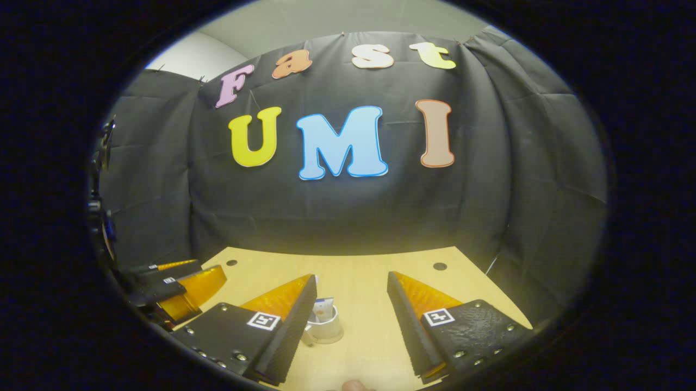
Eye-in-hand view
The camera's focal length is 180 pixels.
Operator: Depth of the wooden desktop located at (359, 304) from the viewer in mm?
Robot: About 408 millimeters
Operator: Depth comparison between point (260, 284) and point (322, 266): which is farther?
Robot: Point (322, 266)
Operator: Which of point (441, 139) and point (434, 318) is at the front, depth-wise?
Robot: Point (434, 318)
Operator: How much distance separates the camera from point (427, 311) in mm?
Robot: About 76 millimeters
